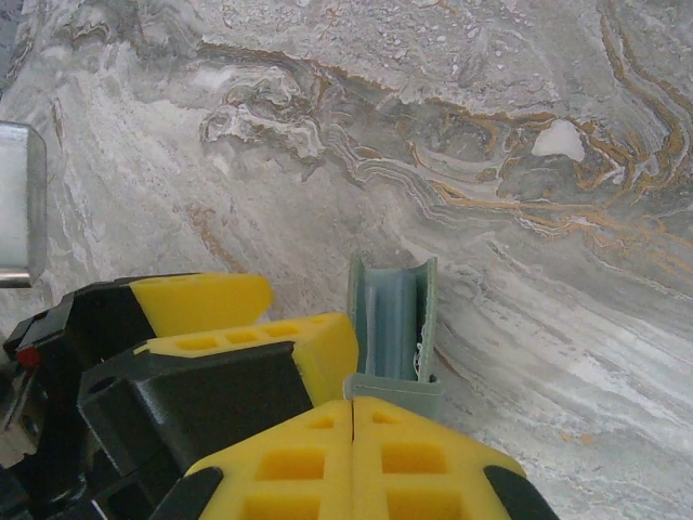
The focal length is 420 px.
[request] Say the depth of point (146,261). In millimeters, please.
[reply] 306 mm
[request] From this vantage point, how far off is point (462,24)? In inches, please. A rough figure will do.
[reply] 8 in
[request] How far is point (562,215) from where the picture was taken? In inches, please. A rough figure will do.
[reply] 7 in
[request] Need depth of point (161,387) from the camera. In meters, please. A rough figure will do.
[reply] 0.09 m
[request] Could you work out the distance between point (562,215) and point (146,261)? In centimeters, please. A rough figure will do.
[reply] 27 cm
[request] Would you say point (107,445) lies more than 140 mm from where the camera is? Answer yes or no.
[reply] no
